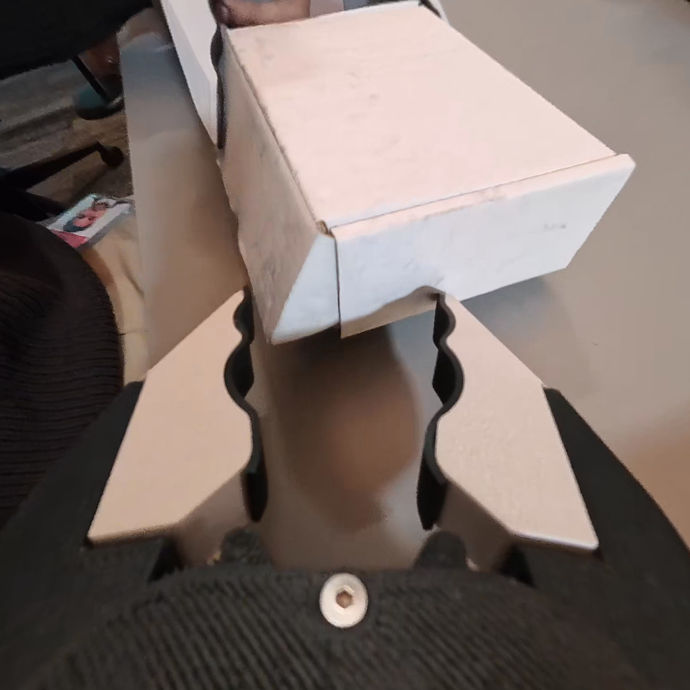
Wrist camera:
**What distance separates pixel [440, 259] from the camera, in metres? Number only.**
0.132

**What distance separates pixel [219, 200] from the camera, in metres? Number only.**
0.235

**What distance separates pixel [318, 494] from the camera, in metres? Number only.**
0.159

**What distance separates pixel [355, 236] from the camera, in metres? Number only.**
0.112

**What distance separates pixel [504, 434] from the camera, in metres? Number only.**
0.078

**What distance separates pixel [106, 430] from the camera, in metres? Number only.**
0.079

